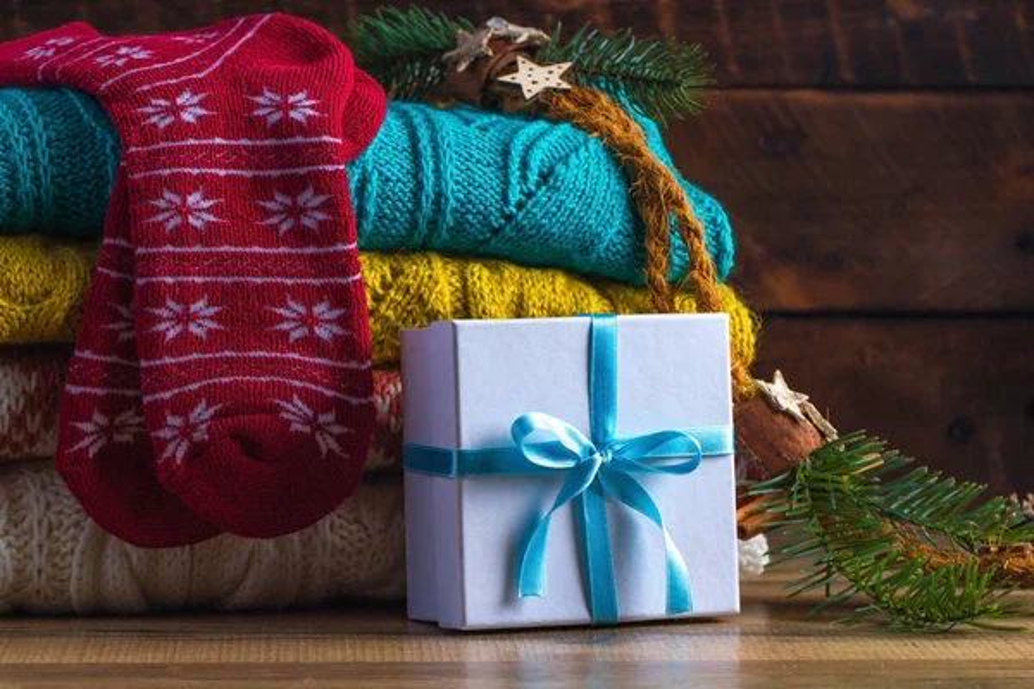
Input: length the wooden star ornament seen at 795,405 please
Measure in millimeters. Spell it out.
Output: Forty-two millimetres.
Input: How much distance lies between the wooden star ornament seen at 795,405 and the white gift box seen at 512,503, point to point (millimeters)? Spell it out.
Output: One hundred forty-four millimetres.
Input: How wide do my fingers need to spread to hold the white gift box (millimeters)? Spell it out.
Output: One hundred twenty millimetres.
